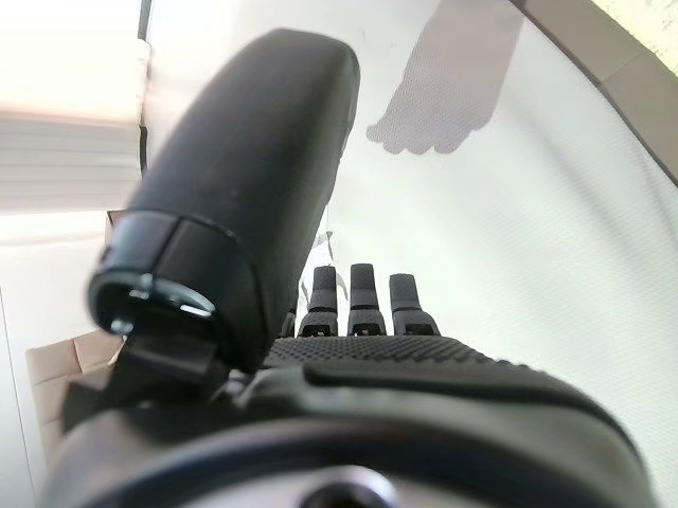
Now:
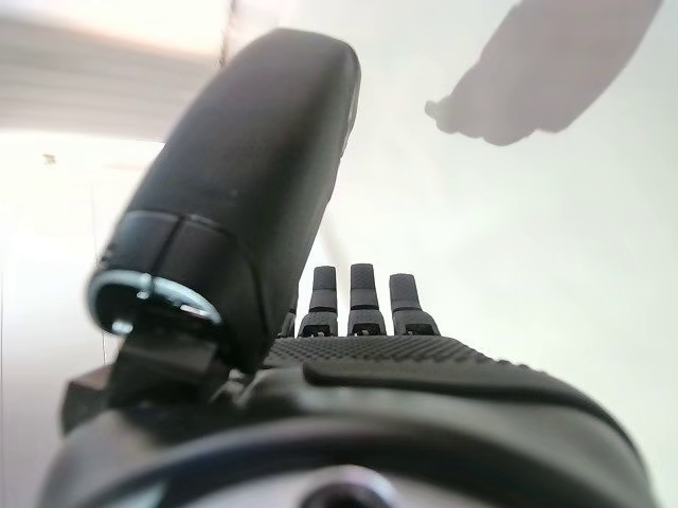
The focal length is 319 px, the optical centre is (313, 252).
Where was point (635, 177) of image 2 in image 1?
[477, 306]
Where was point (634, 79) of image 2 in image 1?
[466, 232]
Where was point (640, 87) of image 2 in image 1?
[470, 239]
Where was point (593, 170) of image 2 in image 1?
[450, 298]
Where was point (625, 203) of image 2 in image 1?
[474, 326]
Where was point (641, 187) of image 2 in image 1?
[483, 314]
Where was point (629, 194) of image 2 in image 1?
[476, 318]
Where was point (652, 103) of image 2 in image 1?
[480, 251]
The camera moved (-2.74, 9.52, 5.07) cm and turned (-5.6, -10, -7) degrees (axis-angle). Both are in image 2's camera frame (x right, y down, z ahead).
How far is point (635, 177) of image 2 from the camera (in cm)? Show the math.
Same point in image 1: (477, 306)
Lens distortion: small
With the camera's turn undone = (477, 306) rotated by (5.6, 10, 7) degrees = (545, 304)
Parallax in y = 304 - 177 = 127 px
Pixels from centre = 304 - 252 = 52 px
Depth = (focal length * move down - pixels from centre * move ahead) / parallax = (319 * 9.52 - 52 * 5.07) / 127 = (3036.88 - 263.64) / 127 = 2773.24 / 127 = 21.8 cm
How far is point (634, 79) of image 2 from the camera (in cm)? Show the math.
Same point in image 1: (466, 232)
Lens distortion: small
With the camera's turn undone = (466, 232) rotated by (5.6, 10, 7) degrees = (547, 221)
Parallax in y = 221 - 79 = 142 px
Pixels from centre = 221 - 252 = -31 px
Depth = (focal length * move down - pixels from centre * move ahead) / parallax = (319 * 9.52 - (-31) * 5.07) / 142 = (3036.88 - (-157.17)) / 142 = 3194.05 / 142 = 22.5 cm
